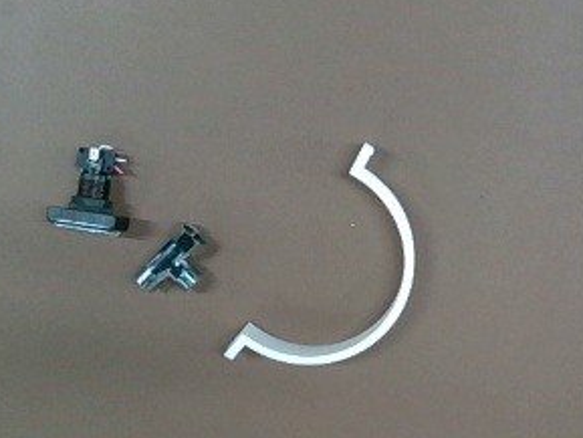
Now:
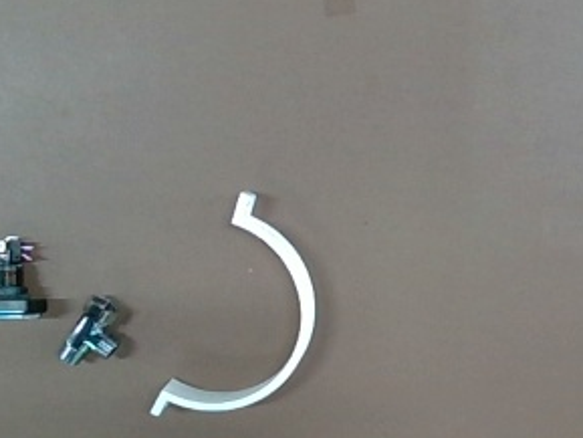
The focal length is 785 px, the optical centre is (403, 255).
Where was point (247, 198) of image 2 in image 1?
[366, 151]
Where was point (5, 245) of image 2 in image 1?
[98, 153]
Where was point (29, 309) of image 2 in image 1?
[113, 226]
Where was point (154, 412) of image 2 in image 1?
[228, 355]
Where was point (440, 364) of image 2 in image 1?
[528, 351]
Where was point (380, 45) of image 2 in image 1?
[533, 17]
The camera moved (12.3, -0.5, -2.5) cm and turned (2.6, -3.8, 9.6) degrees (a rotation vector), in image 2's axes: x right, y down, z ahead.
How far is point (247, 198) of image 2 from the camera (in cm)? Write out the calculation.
In image 1: (366, 151)
Lens distortion: small
With the camera's turn undone = (366, 151) rotated by (-2.6, 3.8, -9.6) degrees = (404, 190)
Parallax in x = 404 - 247 = 157 px
Pixels from centre = 404 - 403 = 1 px
Depth = (focal length * move right - pixels from centre * move ahead) / parallax = (785 * 12.3 - 1 * (-2.5)) / 157 = (9655.5 - (-2.5)) / 157 = 9658 / 157 = 61.5 cm
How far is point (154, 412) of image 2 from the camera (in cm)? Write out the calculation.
In image 1: (228, 355)
Lens distortion: small
With the camera's turn undone = (228, 355) rotated by (-2.6, 3.8, -9.6) degrees = (303, 413)
Parallax in x = 303 - 154 = 149 px
Pixels from centre = 303 - 403 = -100 px
Depth = (focal length * move right - pixels from centre * move ahead) / parallax = (785 * 12.3 - (-100) * (-2.5)) / 149 = (9655.5 - 250) / 149 = 9405.5 / 149 = 63.1 cm
